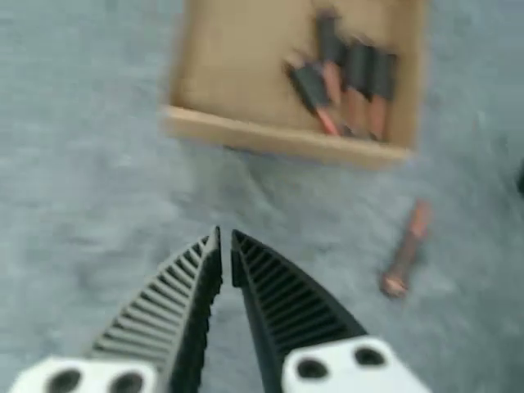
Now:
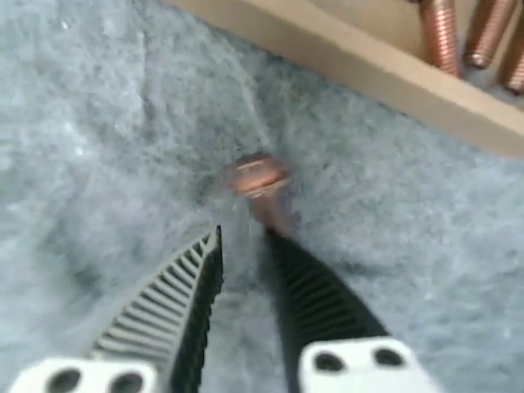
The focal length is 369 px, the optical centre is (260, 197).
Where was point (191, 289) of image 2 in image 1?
on the gripper
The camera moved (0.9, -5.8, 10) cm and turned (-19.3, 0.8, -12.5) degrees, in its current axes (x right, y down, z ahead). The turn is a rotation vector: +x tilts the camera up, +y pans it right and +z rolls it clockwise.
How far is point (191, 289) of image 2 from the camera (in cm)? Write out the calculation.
Match in image 1: it moves with the camera, so can't triangulate
Depth ≈ 10.3 cm
